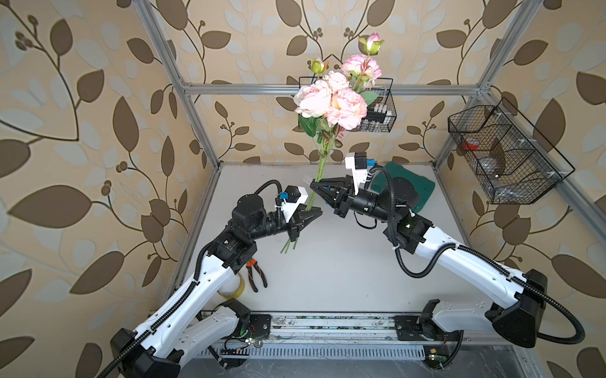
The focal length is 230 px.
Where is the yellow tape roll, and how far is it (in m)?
(238, 292), 0.805 m
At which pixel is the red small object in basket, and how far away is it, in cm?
(466, 145), 83.5 cm
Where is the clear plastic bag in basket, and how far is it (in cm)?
(489, 165), 81.1 cm
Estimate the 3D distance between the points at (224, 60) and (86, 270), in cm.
77.1
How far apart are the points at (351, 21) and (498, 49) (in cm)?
53.6
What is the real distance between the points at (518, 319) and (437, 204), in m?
0.73
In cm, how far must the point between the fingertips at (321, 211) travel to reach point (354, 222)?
9.3
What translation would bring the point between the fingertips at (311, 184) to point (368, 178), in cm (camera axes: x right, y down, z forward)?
13.0, -1.4, -3.8
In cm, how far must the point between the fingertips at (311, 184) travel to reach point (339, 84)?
23.5
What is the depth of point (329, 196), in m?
0.58
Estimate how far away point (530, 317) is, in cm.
37.6
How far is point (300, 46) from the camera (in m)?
0.83
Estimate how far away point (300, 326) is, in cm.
76.0
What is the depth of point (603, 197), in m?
0.55
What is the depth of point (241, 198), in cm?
51.6
